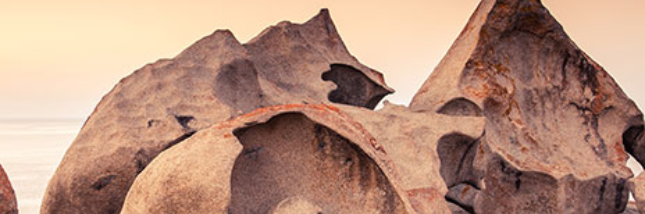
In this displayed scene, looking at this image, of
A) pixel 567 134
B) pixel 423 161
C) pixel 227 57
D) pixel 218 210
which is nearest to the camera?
pixel 218 210

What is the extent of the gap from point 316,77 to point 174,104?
8.11 feet

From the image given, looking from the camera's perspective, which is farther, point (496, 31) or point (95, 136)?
point (496, 31)

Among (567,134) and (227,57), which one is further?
(567,134)

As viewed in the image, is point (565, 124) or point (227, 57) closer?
point (227, 57)

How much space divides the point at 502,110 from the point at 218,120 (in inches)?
132

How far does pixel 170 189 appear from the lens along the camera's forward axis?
479cm

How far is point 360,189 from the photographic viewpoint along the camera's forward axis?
210 inches

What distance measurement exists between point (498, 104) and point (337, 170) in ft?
11.4

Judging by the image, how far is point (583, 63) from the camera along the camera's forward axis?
909 centimetres

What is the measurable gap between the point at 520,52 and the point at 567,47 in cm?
56

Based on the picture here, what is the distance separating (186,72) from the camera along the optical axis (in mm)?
6990

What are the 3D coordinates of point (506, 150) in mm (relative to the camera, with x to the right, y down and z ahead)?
(1875, 454, 8035)

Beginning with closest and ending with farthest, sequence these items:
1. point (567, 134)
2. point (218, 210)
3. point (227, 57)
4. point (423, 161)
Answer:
point (218, 210), point (423, 161), point (227, 57), point (567, 134)

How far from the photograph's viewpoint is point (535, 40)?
8839 mm

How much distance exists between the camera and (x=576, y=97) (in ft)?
29.6

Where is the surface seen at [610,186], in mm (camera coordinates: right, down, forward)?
(3057, 859, 8443)

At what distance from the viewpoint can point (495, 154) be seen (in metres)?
7.83

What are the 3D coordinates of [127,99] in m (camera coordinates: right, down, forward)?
(-1.75, -0.07, 6.68)

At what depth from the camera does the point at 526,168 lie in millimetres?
7948

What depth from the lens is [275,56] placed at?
875 centimetres

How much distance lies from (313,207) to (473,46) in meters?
3.84

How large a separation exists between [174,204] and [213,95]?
2183mm
